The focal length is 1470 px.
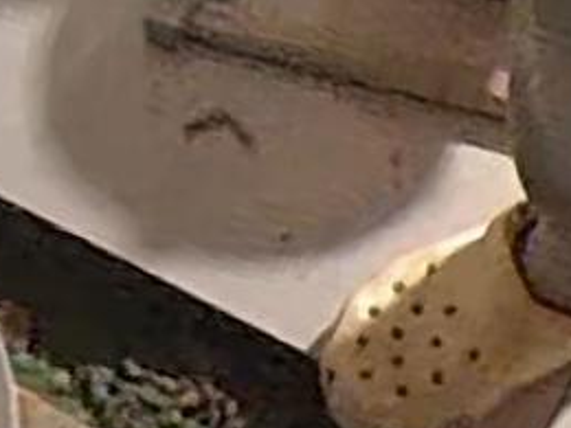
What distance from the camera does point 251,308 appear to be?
0.940 metres

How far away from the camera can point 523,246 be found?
0.863m

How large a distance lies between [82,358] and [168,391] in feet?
0.192

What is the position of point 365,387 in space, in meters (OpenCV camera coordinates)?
(0.047, 0.101, 0.855)

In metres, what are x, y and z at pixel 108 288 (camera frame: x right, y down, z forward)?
(-0.114, 0.049, 0.971)

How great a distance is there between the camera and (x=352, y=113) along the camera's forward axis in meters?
0.996

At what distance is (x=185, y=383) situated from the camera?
0.935m

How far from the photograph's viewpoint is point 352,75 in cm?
99.9

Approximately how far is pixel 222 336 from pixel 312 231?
0.091 metres

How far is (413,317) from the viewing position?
34.12 inches

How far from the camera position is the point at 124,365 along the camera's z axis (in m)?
0.937

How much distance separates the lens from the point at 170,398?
0.928 m

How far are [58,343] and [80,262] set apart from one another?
6.1 centimetres

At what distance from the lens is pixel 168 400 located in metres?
0.928

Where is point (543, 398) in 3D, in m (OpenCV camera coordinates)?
(0.154, 0.110, 0.865)

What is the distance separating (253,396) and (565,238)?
0.723 feet
